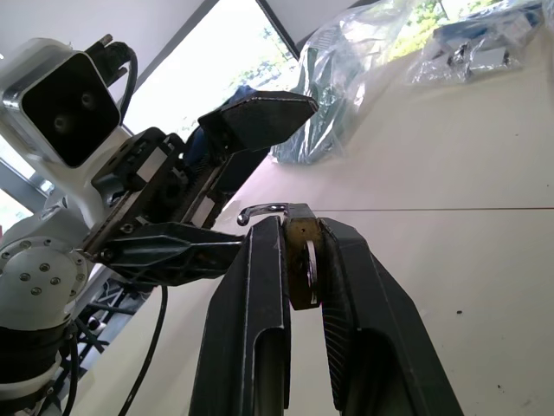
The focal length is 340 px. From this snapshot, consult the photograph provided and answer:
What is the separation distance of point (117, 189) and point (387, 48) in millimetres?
476

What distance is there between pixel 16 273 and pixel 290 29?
1028 millimetres

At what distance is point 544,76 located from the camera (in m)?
0.316

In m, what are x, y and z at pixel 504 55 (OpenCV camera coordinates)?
(0.249, -0.162, 0.359)

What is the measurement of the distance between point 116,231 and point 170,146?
4.9 centimetres

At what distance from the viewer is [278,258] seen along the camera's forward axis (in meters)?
0.073

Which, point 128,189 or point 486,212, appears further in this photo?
point 486,212

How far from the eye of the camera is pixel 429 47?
1.475 feet

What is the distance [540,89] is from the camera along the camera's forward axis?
0.306 meters

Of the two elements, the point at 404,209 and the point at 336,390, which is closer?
the point at 336,390

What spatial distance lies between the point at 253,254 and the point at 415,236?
0.793 ft

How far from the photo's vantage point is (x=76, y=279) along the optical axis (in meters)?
0.212

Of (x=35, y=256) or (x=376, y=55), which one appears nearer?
(x=35, y=256)

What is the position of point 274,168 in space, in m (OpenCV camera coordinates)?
(0.006, -0.073, 0.635)

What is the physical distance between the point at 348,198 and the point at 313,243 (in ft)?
1.052

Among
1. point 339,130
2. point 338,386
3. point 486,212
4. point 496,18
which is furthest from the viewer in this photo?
point 339,130

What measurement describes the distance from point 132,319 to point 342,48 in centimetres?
60.7

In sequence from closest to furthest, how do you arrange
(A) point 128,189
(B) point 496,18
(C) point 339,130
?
(A) point 128,189
(B) point 496,18
(C) point 339,130

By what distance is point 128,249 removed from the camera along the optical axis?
0.149 meters

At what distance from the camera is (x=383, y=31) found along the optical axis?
50.0 cm

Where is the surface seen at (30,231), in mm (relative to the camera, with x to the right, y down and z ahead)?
(-141, 14, 199)

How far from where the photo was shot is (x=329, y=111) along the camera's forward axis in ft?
1.714

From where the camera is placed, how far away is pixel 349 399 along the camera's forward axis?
68mm
